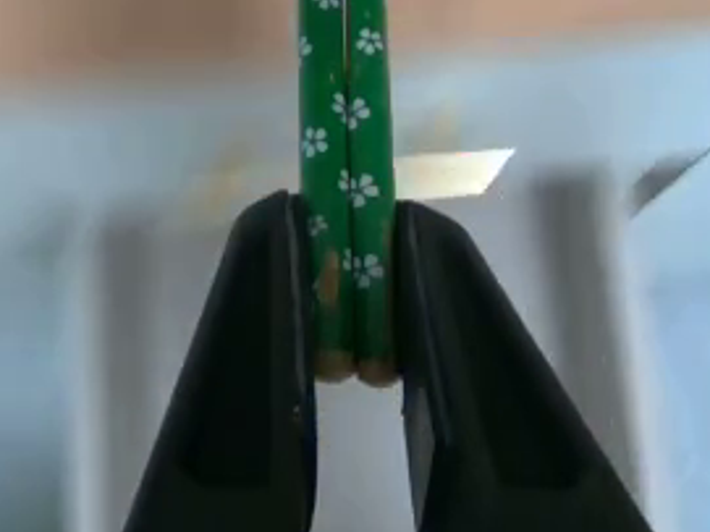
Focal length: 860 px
what depth is the spot at (517, 6) at
(1) 604 millimetres
(2) 280 millimetres
(3) 1301 millimetres
(4) 2801 millimetres
2
Where along the depth axis is the spot at (100, 48), counting from the camera?
(1) 175 millimetres
(2) 282 millimetres
(3) 109 millimetres
2
ok so the spot at (111, 40) and the spot at (48, 507), which one is further away from the camera in this shot
(1) the spot at (111, 40)
(2) the spot at (48, 507)
2
